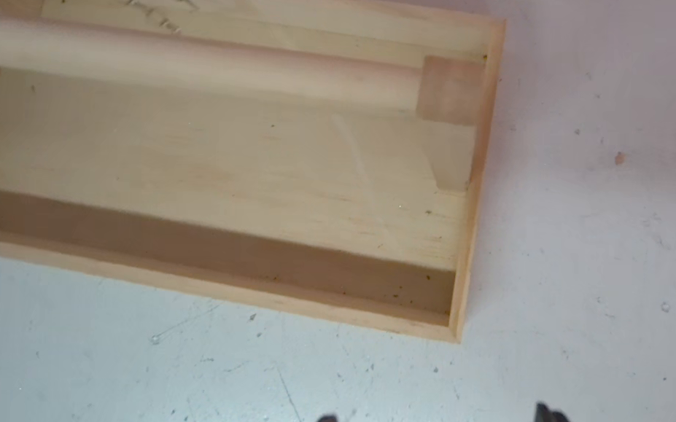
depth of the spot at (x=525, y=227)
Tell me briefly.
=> Depth: 25.4 centimetres.
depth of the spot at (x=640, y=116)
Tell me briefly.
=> Depth: 23.9 centimetres.
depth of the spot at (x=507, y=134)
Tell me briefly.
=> Depth: 25.8 centimetres.
